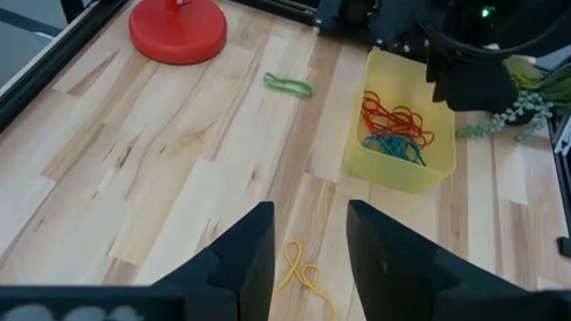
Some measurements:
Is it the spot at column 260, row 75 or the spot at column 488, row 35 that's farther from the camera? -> the spot at column 260, row 75
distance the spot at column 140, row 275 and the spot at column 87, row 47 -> 351 millimetres
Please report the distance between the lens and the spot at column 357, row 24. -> 636 millimetres
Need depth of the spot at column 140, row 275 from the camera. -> 382 millimetres
